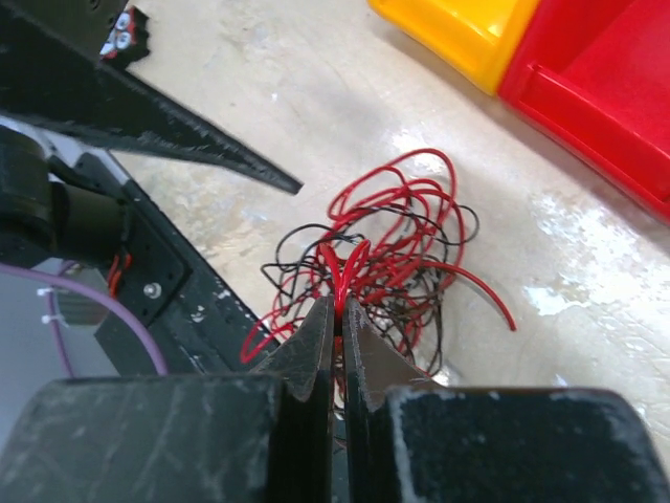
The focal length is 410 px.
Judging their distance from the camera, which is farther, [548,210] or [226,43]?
[226,43]

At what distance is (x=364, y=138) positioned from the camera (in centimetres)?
30.3

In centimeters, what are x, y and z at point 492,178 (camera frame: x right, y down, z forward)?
(9.5, -5.0, 26.2)

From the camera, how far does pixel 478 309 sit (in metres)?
0.253

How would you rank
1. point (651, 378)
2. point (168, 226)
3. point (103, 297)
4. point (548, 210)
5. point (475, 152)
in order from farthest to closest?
point (168, 226) > point (103, 297) > point (475, 152) > point (548, 210) > point (651, 378)

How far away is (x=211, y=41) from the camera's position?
0.383m

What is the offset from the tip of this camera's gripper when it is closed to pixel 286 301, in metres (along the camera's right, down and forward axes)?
(-0.041, 0.015, 0.160)

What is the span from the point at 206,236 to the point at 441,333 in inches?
8.31

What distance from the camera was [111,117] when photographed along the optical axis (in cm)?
9.4

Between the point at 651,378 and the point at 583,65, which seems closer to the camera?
the point at 651,378

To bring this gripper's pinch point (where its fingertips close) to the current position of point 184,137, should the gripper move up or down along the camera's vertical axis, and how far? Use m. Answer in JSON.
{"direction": "up", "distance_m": 0.050}

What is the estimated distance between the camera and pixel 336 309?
131mm

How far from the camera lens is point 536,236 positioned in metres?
0.246

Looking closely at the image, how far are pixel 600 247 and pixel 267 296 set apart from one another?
0.736 feet

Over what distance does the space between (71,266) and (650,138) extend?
0.475 metres

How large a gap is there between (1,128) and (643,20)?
0.418 metres

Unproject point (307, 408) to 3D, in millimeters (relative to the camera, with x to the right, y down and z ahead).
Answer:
(-4, 16, 43)

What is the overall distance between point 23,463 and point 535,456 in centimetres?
3.7

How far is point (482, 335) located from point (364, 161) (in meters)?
0.145

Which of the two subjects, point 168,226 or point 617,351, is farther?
point 168,226

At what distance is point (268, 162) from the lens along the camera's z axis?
132mm

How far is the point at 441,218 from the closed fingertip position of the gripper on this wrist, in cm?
14.1

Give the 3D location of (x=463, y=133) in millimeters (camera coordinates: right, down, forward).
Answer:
(80, -83, 274)

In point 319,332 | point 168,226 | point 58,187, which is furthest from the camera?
point 168,226

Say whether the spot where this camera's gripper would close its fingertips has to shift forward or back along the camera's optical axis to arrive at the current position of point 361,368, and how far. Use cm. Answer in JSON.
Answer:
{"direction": "back", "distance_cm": 6.6}

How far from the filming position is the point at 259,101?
0.349m

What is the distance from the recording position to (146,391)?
0.033m
